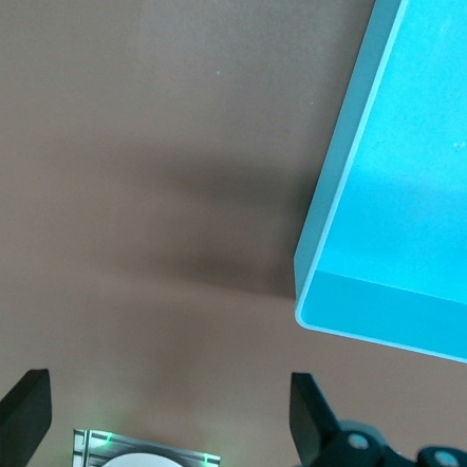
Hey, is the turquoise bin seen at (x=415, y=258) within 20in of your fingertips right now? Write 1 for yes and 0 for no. 1
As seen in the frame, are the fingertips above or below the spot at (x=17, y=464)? above
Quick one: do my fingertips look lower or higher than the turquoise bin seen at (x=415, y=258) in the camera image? lower
